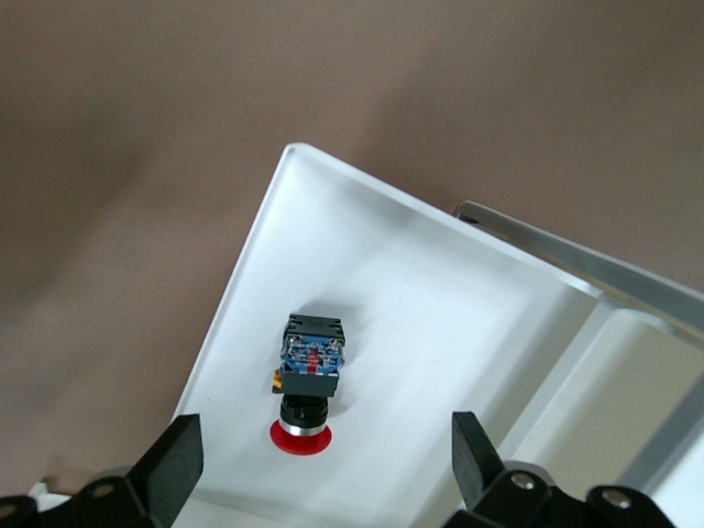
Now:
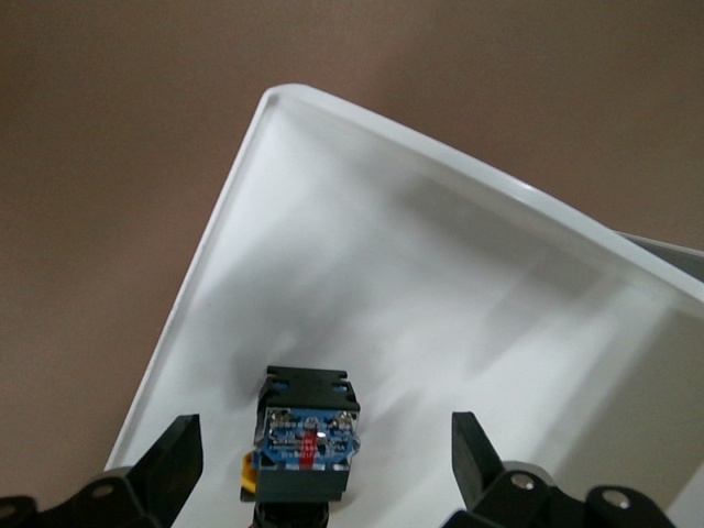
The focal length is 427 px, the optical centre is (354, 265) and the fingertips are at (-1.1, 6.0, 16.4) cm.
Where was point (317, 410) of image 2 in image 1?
[318, 337]
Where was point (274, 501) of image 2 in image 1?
[292, 393]
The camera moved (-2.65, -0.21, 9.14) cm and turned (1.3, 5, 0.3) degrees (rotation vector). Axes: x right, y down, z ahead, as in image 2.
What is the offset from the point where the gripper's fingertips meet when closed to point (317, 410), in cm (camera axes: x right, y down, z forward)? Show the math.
Same point in image 1: (318, 337)
Lens distortion: small
With the camera's turn undone = (318, 337) rotated by (-1.3, -5, -0.3) degrees = (280, 348)
Disparity in y = 348 - 410 = -62 px
Pixels from centre = 348 - 265 = 83 px
Depth = (focal length × move down - pixels from centre × move ahead) / disparity = (427 × (-0.21) - 83 × 9.14) / (-62) = (-89.67 - 758.62) / (-62) = -848.29 / (-62) = 13.7 cm
Right of the camera = (x - centre x) × depth / focal length = (317 - 354) × 13.7 / 427 = -1.2 cm
Down from the camera = (y - centre y) × depth / focal length = (410 - 265) × 13.7 / 427 = 4.7 cm
From the fingertips = (right, down, depth) - fingertips = (-1.2, 4.7, 13.7) - (-1.1, 6.0, 16.4) = (-0.1, -1.3, -2.7) cm
Between the fingers? maybe
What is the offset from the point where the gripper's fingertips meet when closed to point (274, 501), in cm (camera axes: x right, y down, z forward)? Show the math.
Same point in image 1: (292, 393)
Lens distortion: small
With the camera's turn undone = (292, 393) rotated by (-1.3, -5, -0.3) degrees = (253, 406)
Disparity in y = 406 - 501 = -95 px
Pixels from centre = 406 - 265 = 141 px
Depth = (focal length × move down - pixels from centre × move ahead) / disparity = (427 × (-0.21) - 141 × 9.14) / (-95) = (-89.67 - 1288.74) / (-95) = -1378.41 / (-95) = 14.5 cm
Right of the camera = (x - centre x) × depth / focal length = (274 - 354) × 14.5 / 427 = -2.7 cm
Down from the camera = (y - centre y) × depth / focal length = (501 - 265) × 14.5 / 427 = 8.0 cm
From the fingertips = (right, down, depth) - fingertips = (-2.7, 8.0, 14.5) - (-1.1, 6.0, 16.4) = (-1.6, 2.0, -1.9) cm
Between the fingers? no
